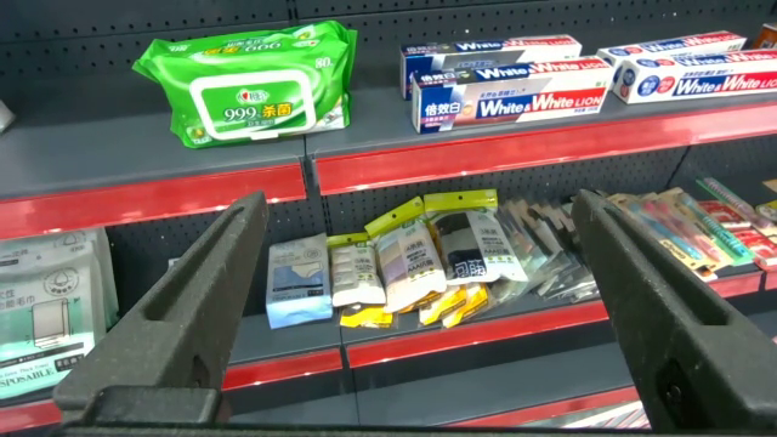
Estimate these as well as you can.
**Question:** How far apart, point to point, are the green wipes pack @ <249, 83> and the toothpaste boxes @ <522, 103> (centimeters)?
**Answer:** 28.3 cm

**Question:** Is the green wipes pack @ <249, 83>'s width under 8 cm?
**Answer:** no

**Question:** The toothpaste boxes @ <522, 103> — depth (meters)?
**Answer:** 0.433 m

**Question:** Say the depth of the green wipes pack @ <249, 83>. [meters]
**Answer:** 0.383 m

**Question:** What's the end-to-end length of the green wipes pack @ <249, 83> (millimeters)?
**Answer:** 181 mm

